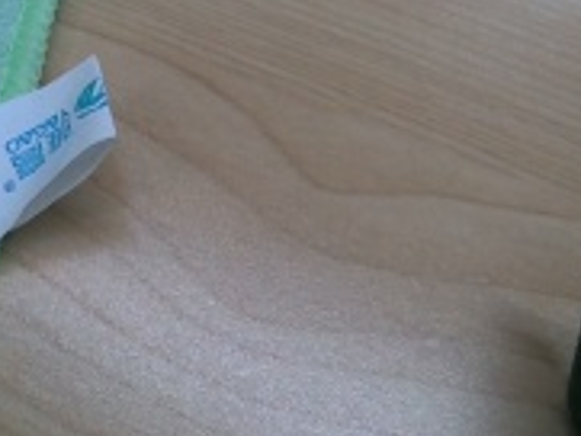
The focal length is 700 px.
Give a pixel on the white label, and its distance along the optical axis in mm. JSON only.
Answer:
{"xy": [24, 149], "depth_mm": 101}

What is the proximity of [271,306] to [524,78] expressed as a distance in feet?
0.204

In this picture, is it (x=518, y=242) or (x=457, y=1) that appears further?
(x=457, y=1)

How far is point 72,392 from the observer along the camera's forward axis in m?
0.092

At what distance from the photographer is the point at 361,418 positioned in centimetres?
9.8

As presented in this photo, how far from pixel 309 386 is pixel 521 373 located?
0.030 meters

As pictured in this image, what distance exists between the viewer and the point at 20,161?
10.0 cm

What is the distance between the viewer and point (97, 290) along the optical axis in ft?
0.327

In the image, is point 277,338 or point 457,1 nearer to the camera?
point 277,338

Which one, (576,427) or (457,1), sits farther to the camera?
(457,1)

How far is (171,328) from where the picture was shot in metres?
0.099

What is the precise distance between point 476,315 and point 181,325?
43mm

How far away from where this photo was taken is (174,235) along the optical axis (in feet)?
0.347

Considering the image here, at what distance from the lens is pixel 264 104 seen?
0.391 feet

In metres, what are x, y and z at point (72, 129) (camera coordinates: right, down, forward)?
(-0.031, -0.013, 0.095)

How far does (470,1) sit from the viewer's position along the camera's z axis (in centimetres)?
13.6

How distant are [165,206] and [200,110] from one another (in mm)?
19

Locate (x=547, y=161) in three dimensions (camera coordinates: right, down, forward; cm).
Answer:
(4.1, -0.9, 12.2)
